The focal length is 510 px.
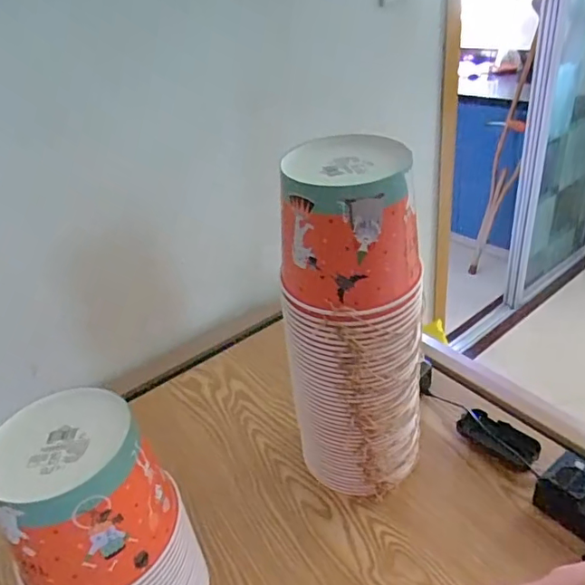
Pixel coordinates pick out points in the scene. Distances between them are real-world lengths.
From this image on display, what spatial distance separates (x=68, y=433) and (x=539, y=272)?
2210mm

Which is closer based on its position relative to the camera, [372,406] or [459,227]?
[372,406]

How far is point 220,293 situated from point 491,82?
201.0cm

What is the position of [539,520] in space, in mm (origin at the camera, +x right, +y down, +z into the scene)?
(306, 283, 633)

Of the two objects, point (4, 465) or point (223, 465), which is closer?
point (4, 465)

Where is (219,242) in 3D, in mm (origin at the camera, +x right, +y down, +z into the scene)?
(-128, -88, 896)

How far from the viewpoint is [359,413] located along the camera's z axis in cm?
58.7

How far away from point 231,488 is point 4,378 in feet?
1.426

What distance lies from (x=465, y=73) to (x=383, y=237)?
228.2 centimetres

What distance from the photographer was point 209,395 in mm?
869

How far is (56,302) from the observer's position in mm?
822

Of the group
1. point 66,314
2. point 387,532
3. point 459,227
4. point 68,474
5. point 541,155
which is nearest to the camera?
point 68,474

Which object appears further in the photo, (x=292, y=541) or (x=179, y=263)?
(x=179, y=263)

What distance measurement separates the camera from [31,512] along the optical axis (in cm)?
40.5

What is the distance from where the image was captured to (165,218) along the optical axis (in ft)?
2.719

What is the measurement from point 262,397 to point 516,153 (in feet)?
6.365

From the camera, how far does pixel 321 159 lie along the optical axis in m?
0.525

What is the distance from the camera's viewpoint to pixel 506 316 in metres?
2.131

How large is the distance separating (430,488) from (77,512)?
1.485ft

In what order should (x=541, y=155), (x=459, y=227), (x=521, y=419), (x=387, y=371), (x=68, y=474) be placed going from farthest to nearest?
(x=459, y=227) > (x=541, y=155) > (x=521, y=419) > (x=387, y=371) > (x=68, y=474)

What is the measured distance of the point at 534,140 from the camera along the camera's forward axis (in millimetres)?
1994

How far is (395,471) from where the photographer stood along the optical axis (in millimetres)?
669

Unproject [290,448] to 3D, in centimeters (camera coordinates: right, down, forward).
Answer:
(-0.3, 23.1, 75.5)
